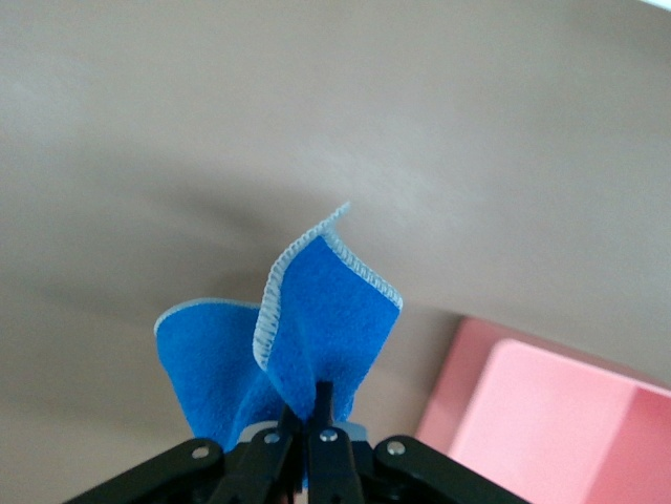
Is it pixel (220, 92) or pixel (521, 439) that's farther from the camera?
pixel (521, 439)

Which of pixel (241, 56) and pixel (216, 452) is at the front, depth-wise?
pixel (216, 452)

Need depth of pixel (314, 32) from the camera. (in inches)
15

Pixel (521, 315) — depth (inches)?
17

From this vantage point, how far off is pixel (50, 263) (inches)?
16

